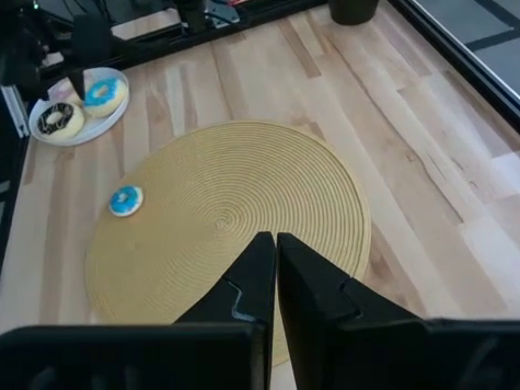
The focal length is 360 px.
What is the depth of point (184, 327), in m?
0.036
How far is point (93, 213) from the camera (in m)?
0.521
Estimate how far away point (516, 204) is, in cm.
40.1
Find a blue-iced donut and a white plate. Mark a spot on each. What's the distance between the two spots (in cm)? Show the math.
Blue-iced donut: at (128, 197), depth: about 50.1 cm
White plate: at (96, 126), depth: about 61.8 cm
Difference across the image: about 15.4 cm
Depth difference = 61.8 - 50.1 = 11.7 cm
Total distance = sqrt(difference across the image^2 + depth difference^2) = sqrt(15.4^2 + 11.7^2) = 19.3 cm
